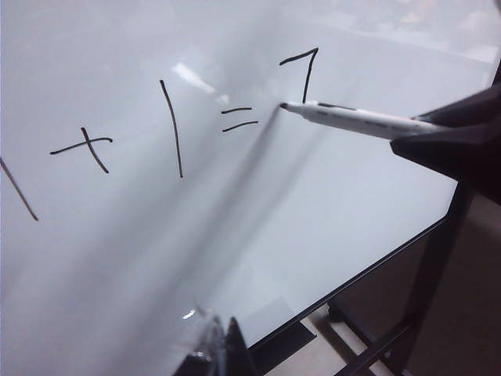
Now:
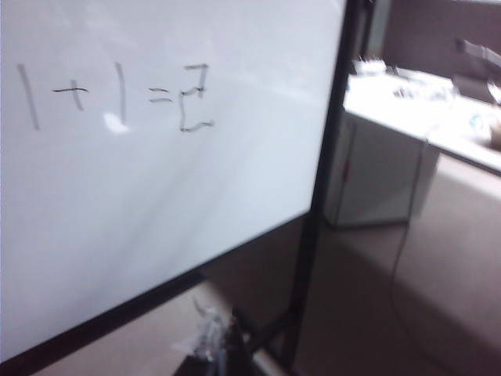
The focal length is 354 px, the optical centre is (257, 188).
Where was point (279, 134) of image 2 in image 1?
hidden
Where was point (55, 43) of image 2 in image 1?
[34, 68]
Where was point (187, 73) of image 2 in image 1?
[285, 69]
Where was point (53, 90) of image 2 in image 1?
[53, 152]
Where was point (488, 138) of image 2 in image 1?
out of view
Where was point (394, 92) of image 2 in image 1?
out of view
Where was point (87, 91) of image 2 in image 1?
[111, 139]
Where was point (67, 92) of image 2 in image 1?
[80, 147]
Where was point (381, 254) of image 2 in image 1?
out of view
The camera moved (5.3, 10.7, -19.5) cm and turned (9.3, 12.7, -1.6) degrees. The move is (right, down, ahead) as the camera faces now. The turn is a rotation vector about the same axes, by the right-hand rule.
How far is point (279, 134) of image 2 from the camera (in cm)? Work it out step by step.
Match in image 1: hidden, so can't triangulate
Estimated depth ≈ 63.9 cm
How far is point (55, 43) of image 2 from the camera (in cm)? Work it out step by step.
Match in image 1: (34, 68)
Lens distortion: small
Without the rotation = (34, 68) rotated by (-9.3, -12.7, 1.6) degrees = (-77, 105)
Disparity in x = -77 - 55 = -132 px
Pixels from centre = -77 - 257 = -334 px
Depth = (focal length * move right - pixels from centre * move ahead) / disparity = (354 * 5.3 - (-334) * (-19.5)) / (-132) = (1876.2 - 6513) / (-132) = -4636.8 / (-132) = 35.1 cm
